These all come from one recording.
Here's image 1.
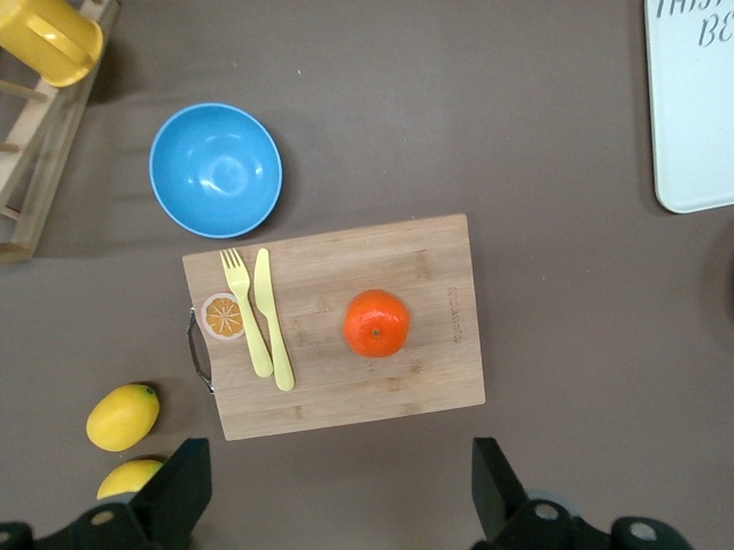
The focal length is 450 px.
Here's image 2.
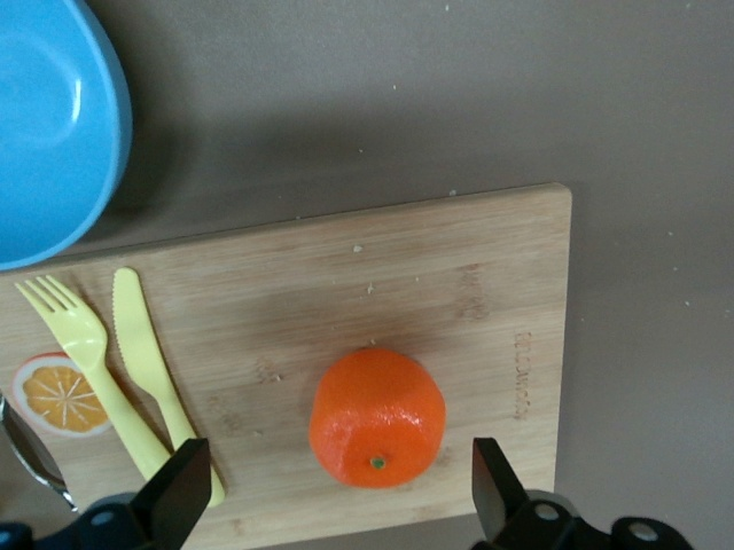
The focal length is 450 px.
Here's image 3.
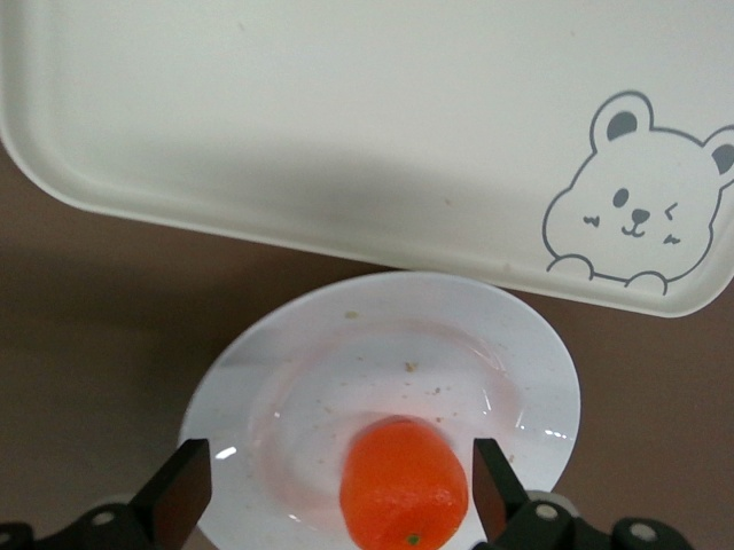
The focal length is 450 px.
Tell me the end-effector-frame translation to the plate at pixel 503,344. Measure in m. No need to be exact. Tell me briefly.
Looks like 0.08 metres right, 0.02 metres up and 0.08 metres forward.
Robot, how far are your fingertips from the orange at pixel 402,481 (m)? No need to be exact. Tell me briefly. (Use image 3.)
Around 0.07 metres to the orange at pixel 402,481.
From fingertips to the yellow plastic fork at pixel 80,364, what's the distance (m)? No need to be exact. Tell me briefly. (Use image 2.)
Estimated at 0.16 metres.
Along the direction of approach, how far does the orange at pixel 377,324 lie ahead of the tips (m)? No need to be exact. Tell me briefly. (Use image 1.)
About 0.30 metres.
